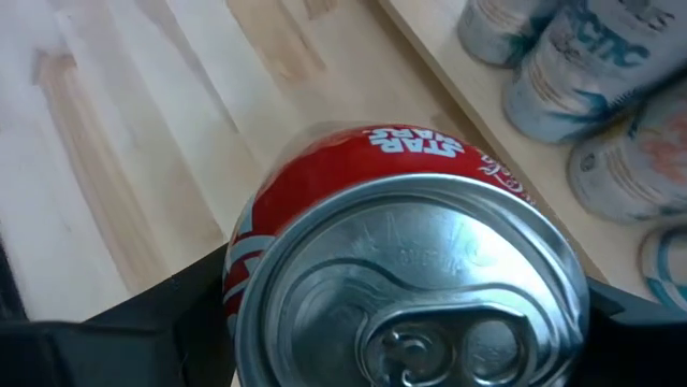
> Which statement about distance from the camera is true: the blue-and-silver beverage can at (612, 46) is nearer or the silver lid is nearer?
The silver lid is nearer.
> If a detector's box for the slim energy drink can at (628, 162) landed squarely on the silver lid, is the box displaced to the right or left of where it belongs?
Left.
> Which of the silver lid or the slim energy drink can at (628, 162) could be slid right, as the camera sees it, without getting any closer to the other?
The slim energy drink can.
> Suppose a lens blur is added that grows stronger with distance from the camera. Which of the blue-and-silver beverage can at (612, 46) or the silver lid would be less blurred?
The silver lid.
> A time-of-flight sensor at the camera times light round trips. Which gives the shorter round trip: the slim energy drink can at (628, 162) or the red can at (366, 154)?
The red can.
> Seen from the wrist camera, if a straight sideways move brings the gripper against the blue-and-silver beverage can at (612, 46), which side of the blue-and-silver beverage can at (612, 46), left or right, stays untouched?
Right.
